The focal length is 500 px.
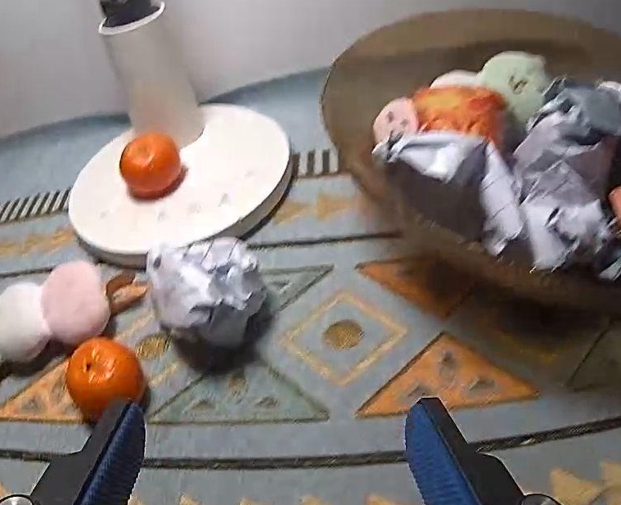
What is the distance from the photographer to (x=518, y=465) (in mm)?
189

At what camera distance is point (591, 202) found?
0.709ft

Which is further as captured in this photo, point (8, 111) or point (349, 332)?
point (8, 111)

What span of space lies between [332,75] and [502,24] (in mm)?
161

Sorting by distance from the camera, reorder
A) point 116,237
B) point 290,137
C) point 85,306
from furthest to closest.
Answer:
point 290,137
point 116,237
point 85,306

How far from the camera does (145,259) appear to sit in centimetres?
28.2

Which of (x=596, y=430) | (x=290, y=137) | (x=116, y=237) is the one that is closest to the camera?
(x=596, y=430)

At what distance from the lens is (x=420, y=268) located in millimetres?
270

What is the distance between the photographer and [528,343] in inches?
9.04

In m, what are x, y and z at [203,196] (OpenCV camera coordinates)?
(-0.066, -0.035, 0.306)

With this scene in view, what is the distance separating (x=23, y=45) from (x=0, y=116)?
0.084 m

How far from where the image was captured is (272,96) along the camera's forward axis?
39.5cm

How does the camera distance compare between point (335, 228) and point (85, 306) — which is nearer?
point (85, 306)

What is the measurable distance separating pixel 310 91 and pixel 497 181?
0.750 feet

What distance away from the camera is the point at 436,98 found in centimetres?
25.4

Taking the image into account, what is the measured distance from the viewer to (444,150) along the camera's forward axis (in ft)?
0.639

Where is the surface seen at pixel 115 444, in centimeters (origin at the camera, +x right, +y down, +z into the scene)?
(-4.0, 3.9, 9.3)

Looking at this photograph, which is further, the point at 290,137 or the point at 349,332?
the point at 290,137

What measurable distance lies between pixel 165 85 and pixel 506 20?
254 mm

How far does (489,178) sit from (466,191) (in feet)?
0.046

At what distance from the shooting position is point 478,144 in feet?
0.662

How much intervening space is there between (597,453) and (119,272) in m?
0.278

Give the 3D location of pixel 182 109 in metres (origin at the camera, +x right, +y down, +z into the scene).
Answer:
(-0.087, -0.100, 0.332)
